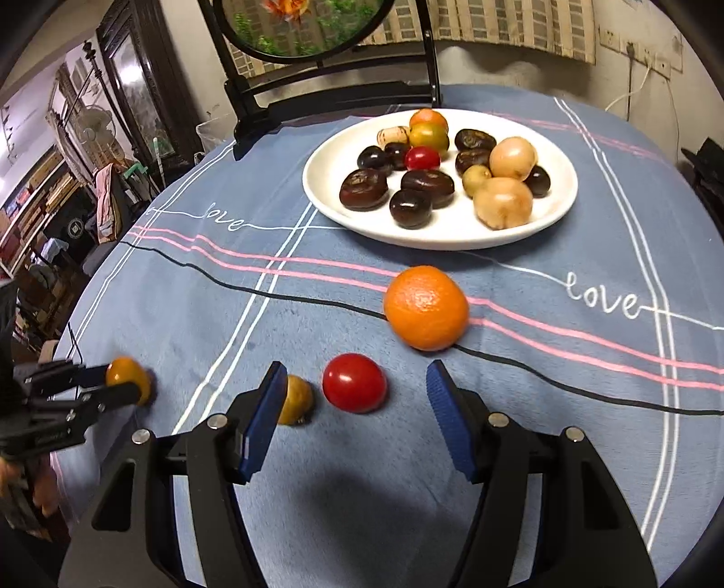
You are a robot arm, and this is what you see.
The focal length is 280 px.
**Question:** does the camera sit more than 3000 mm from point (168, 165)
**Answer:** No

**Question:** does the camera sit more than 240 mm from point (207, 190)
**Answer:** Yes

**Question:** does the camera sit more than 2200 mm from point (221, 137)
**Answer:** No

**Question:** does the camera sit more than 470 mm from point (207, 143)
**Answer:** Yes

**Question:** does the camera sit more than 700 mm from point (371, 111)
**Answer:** No

